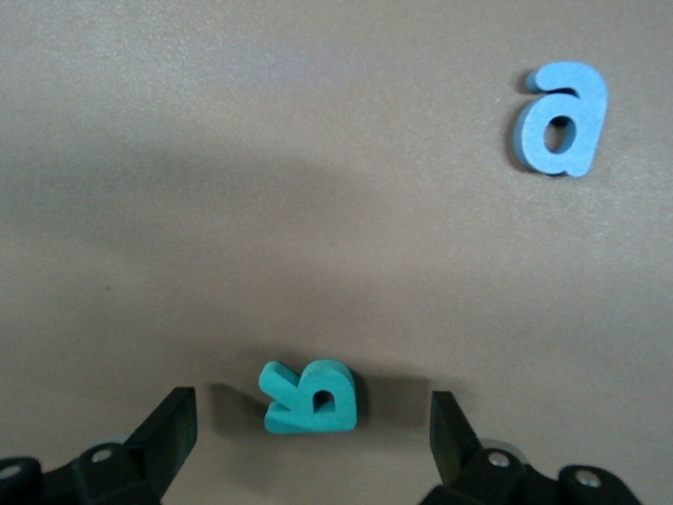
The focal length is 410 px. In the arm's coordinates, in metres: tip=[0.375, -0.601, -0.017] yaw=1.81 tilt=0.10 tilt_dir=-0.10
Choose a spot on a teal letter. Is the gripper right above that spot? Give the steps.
Teal letter: at (312, 396)
Spot straight below the gripper: (314, 411)
Offset right in the image ≈ 0.002 m
Offset up in the image ≈ 0.018 m
Image right, in the arm's axes = (cos(yaw), sin(yaw)) = (cos(1.81), sin(1.81)) = (-0.237, 0.972)
Image up, in the arm's axes = (-sin(yaw), cos(yaw)) = (-0.972, -0.237)
Move = offset right × image right + offset up × image up = 0.002 × (-0.237, 0.972) + 0.018 × (-0.972, -0.237) = (-0.018, -0.002) m
Goal = tip + move = (0.375, -0.601) + (-0.018, -0.002) = (0.357, -0.603) m
Length of the move = √((-0.018)² + (-0.002)²) = 0.018 m
Lined up (within 0.02 m)? 0.018 < 0.02, so yes
